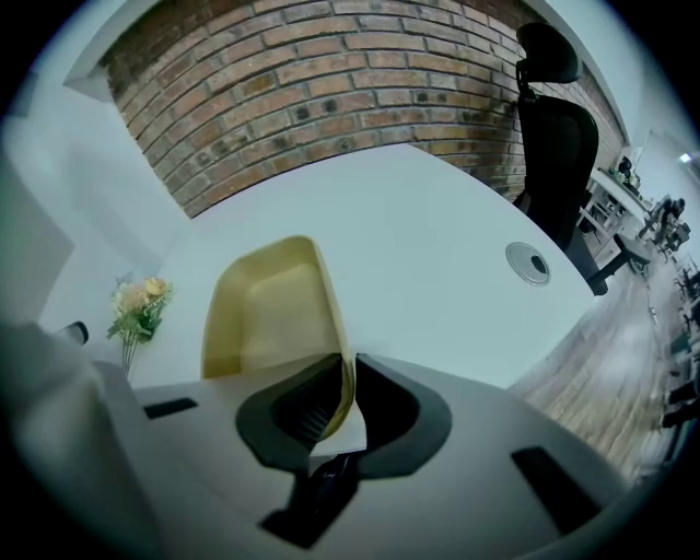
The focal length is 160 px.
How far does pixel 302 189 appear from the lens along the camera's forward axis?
341 millimetres

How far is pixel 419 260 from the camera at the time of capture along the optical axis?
0.18 metres

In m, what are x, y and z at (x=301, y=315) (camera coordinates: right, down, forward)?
(-0.044, 0.035, 0.144)

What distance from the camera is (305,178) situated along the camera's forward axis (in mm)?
379

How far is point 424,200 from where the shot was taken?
23.9 centimetres

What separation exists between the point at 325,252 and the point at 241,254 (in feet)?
0.52

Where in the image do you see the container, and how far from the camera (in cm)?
(269, 318), 14.5 cm

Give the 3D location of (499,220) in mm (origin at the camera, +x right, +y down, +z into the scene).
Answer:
(220, -84, 187)

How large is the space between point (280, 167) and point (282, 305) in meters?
0.49

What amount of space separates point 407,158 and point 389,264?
1.150 feet

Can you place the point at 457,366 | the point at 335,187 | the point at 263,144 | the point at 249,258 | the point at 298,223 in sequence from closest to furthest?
the point at 457,366
the point at 249,258
the point at 298,223
the point at 335,187
the point at 263,144

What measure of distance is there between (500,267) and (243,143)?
0.63 m

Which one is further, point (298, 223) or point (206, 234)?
point (206, 234)

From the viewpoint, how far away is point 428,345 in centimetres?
12.8

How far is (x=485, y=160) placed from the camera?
512 millimetres

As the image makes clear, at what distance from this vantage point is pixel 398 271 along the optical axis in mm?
174

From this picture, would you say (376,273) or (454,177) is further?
(454,177)

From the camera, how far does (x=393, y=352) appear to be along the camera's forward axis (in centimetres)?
13.1
